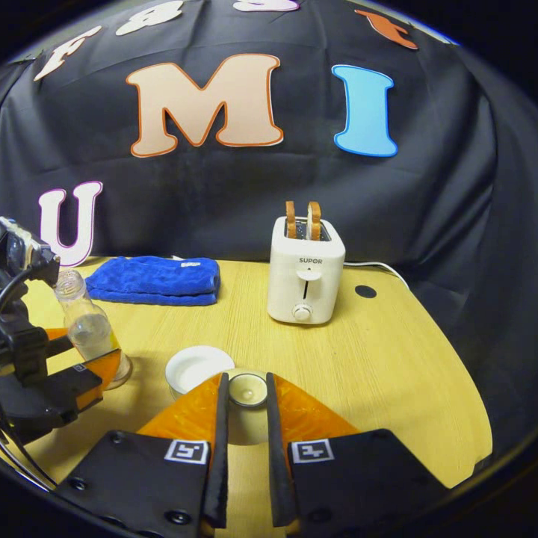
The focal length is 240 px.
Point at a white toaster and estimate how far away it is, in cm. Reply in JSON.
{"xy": [305, 260], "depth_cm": 37.7}
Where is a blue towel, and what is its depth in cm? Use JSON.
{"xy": [146, 279], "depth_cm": 55.6}
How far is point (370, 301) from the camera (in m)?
0.516
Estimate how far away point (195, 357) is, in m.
0.309
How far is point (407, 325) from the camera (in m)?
0.426
